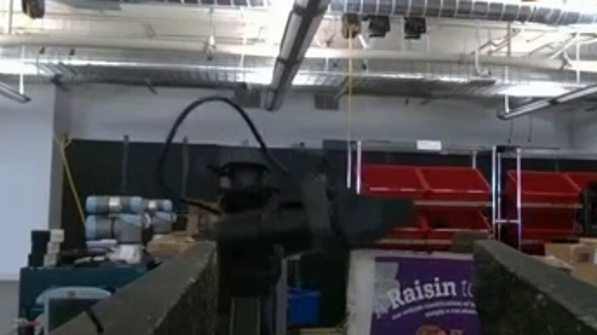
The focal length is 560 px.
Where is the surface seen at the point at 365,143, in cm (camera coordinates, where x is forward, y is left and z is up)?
(500.9, -59.6, 21.8)

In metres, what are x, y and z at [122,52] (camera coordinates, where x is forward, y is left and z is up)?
(5.147, 1.638, 1.066)

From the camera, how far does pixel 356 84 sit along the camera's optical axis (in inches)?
208.55

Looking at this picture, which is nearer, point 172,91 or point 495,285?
point 495,285

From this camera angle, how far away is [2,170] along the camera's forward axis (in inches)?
204.27

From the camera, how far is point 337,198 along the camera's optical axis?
548 mm

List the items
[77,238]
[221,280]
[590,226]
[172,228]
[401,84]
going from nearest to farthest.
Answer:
[221,280] → [77,238] → [172,228] → [590,226] → [401,84]

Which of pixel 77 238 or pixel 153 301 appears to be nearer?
pixel 153 301

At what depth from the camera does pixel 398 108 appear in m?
5.366

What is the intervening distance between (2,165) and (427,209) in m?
3.921

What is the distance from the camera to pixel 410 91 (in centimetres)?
530.7

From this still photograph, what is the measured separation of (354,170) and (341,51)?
1.125m

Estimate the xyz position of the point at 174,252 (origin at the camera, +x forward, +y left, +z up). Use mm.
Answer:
(2906, 648, -444)

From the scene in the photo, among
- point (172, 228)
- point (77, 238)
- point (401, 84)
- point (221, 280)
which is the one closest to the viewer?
point (221, 280)

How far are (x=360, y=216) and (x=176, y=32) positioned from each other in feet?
15.861

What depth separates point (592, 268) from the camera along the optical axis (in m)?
3.100

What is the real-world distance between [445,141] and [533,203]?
1.020 meters

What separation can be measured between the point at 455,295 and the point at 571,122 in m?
5.475

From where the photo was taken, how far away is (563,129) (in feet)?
17.643

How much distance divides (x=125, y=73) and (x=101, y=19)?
572 millimetres

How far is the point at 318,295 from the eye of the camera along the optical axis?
458.8cm

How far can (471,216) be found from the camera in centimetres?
462.6
